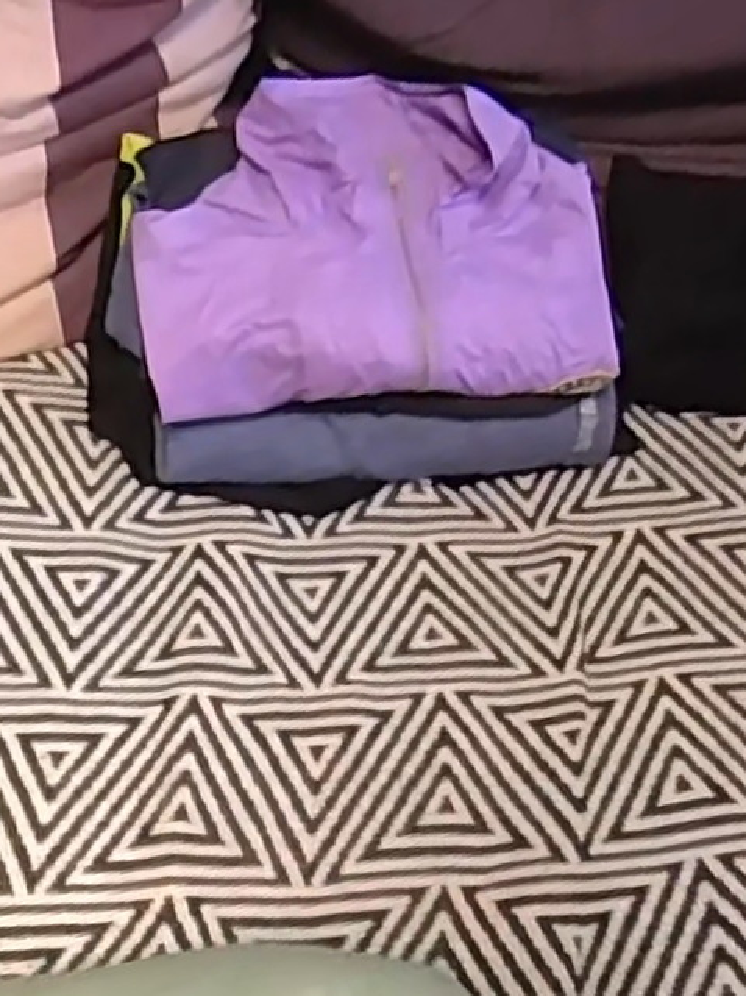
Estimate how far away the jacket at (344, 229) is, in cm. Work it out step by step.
Edge pixels: (131, 250), (603, 250)
Real size ≈ 29.7 cm
Apparent size = 603 - 131 = 472 px
Focal length ≈ 1130 px
Distance from the camera = focal length × real size / apparent size = 1130 × 29.7 / 472 = 71.1 cm
